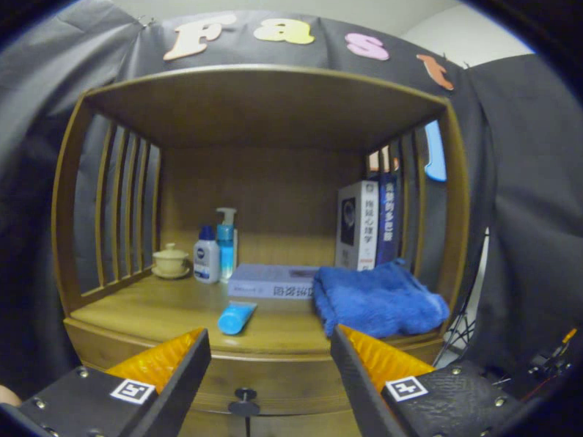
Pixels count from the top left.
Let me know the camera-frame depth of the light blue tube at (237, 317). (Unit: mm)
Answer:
Around 255 millimetres.
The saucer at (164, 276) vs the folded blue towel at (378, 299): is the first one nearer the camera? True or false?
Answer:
False.
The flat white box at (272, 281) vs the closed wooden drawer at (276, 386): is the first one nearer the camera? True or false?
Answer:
False.
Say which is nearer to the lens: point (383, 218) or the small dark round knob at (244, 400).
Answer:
The small dark round knob at (244, 400).
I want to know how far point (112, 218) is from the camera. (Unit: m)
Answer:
Around 0.358 metres.
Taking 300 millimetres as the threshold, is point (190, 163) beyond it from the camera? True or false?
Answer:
True.
